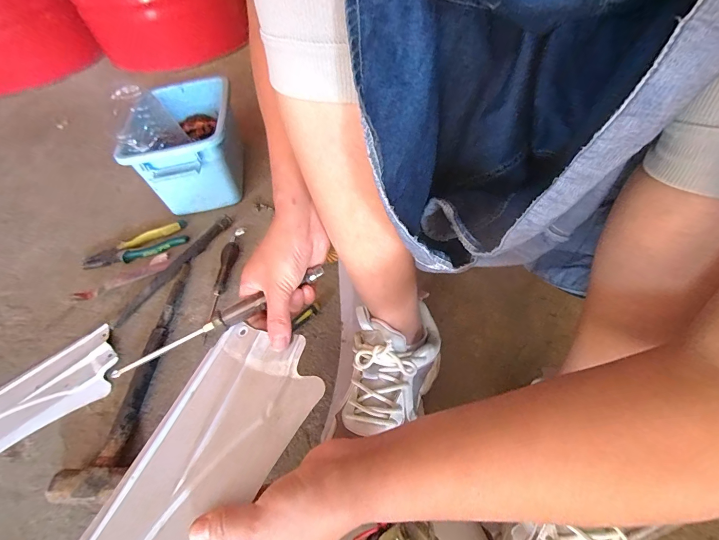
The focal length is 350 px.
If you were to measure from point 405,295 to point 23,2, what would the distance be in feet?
4.755

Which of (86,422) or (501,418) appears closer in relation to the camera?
(501,418)

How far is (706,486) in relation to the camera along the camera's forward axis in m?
0.149

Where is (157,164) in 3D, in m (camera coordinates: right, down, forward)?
(-0.351, -0.183, 0.617)

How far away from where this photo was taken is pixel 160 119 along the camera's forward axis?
2.145ft

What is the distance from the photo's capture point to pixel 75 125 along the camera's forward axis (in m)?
0.985

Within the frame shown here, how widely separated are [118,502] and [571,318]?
57.3cm

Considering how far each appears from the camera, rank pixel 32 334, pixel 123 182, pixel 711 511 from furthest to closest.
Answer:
pixel 123 182 > pixel 32 334 > pixel 711 511

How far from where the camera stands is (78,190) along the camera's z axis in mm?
804

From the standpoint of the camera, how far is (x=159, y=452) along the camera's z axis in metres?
0.291

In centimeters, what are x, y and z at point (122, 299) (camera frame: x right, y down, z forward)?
(-40.7, 5.1, 60.8)

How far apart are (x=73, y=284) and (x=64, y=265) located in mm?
65

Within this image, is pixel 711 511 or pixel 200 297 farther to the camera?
pixel 200 297

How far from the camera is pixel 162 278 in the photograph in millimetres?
623

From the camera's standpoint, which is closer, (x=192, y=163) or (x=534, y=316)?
(x=534, y=316)

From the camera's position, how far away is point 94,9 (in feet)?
3.511

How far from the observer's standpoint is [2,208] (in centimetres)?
78.6

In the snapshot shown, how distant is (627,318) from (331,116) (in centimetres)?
24.5

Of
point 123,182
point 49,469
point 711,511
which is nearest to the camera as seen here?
point 711,511

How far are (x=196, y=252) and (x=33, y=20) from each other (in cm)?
106.5

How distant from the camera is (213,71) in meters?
1.075

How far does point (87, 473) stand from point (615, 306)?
57.5cm

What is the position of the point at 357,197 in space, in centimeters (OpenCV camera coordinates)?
(-0.1, -5.7, 27.6)
